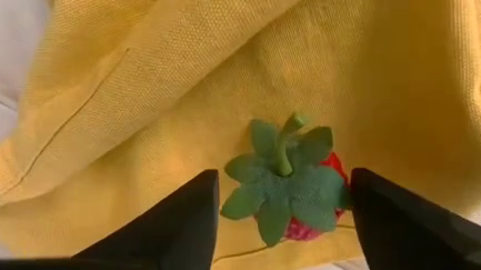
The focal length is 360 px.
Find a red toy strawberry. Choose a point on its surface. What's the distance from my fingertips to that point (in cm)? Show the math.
Where the fingertips would meet: at (289, 183), depth ≈ 10.9 cm
Red toy strawberry: at (291, 192), depth ≈ 10.6 cm
Forward = object depth − fingertip depth = 10.6 − 10.9 = -0.3 cm
Right of the fingertips ≈ 0.0 cm
Down from the fingertips ≈ 0.2 cm
Straight-line distance = √(forward² + right² + down²) = √((-0.3)² + 0.0² + 0.2²) = 0.4 cm
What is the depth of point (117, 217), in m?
0.137
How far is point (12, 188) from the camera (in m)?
0.112
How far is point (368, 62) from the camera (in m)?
0.108
